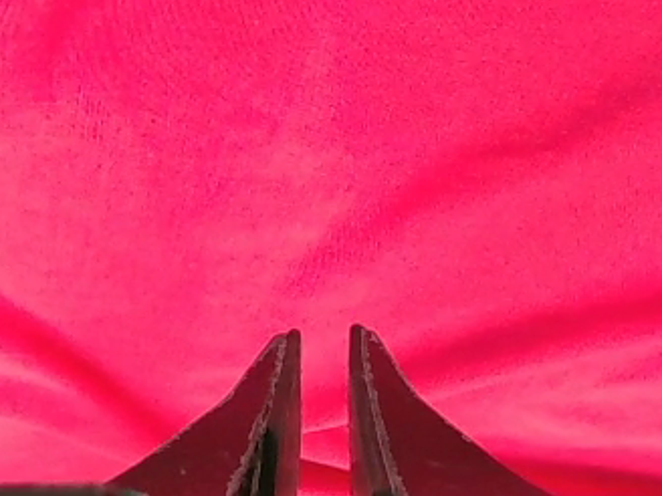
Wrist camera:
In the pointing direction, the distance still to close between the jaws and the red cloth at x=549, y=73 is 2.6 inches.
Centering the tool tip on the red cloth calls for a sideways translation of 2.1 inches to the right.
